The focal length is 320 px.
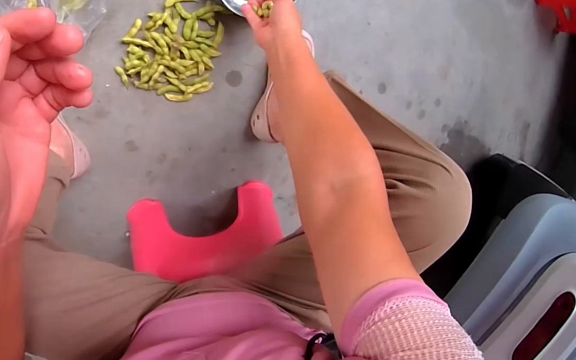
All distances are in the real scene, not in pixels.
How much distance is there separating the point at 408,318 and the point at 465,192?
175 mm

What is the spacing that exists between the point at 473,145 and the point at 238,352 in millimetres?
1063

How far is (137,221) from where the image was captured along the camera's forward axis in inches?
23.64

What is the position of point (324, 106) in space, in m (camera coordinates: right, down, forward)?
(0.039, -0.074, 0.327)

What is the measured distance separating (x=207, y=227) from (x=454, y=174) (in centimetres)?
57.2

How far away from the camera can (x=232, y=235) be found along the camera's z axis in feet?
1.83

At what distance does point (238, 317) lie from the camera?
0.33 metres

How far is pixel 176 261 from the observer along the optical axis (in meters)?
0.52

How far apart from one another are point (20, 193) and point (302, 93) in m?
0.28

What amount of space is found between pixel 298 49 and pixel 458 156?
85.8 centimetres

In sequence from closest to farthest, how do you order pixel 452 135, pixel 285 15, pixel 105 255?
pixel 285 15 → pixel 105 255 → pixel 452 135

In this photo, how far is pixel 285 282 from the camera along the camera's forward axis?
1.274 feet

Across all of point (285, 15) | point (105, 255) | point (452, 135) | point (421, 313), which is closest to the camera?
point (421, 313)

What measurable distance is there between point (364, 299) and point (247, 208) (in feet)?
1.39

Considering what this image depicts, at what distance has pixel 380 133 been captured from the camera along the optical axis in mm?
379

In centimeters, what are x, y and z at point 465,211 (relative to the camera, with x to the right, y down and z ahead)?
(19.7, 3.7, 31.5)

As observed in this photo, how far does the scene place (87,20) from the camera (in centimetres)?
39.3

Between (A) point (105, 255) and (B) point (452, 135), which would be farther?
(B) point (452, 135)

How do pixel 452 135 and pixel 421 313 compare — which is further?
pixel 452 135

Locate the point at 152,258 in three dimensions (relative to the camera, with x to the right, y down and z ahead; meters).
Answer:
(-0.233, 0.143, 0.526)

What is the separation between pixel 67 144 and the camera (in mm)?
455

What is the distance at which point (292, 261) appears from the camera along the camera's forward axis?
390mm
